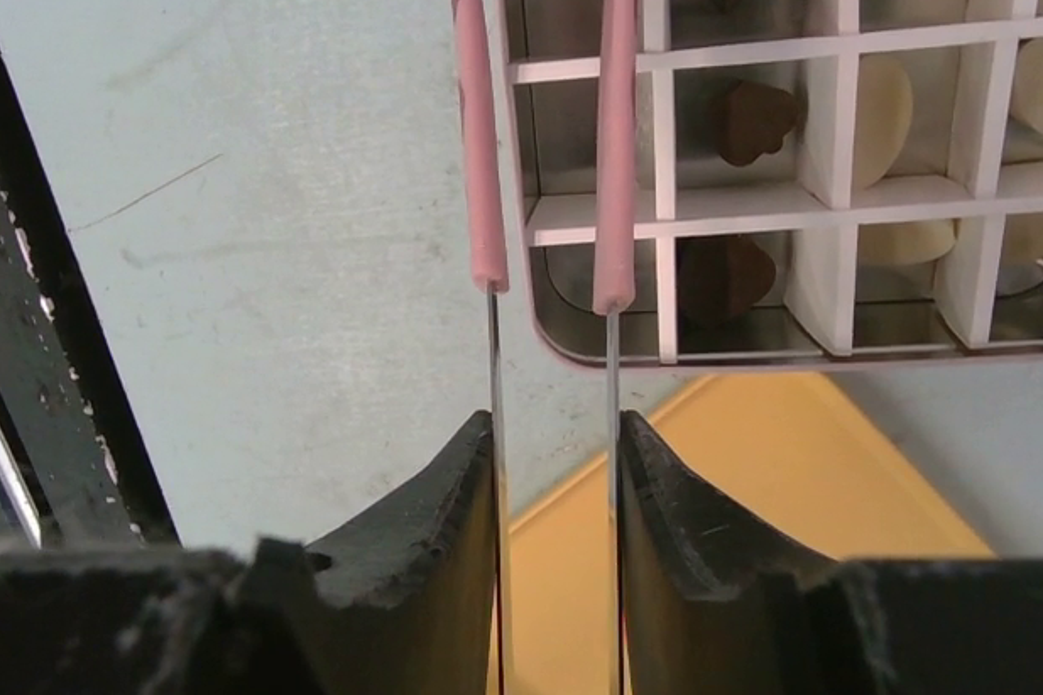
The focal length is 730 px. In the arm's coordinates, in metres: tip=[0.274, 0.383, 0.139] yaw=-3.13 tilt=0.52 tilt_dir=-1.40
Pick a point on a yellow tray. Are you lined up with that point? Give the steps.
Yellow tray: pixel (769, 433)
Where the gripper would land: (586, 275)
Offset right in the picture: about 0.071 m
Offset up in the picture: about -0.072 m
Picture right, in the arm's axes = (cos(yaw), sin(yaw)) = (cos(-3.13), sin(-3.13)) = (-1.000, -0.012)
Picture up, in the arm's axes = (-sin(yaw), cos(yaw)) = (0.012, -1.000)
Move = offset right * picture right + offset up * picture up = 0.071 * (-1.000, -0.012) + (-0.072) * (0.012, -1.000) = (-0.072, 0.071) m
New position = tip + move = (0.274, 0.383) + (-0.072, 0.071) = (0.202, 0.454) m
Length of the move = sqrt((-0.072)^2 + 0.071^2) = 0.101 m
Lined up (within 0.02 m)? 0.101 >= 0.02, so no
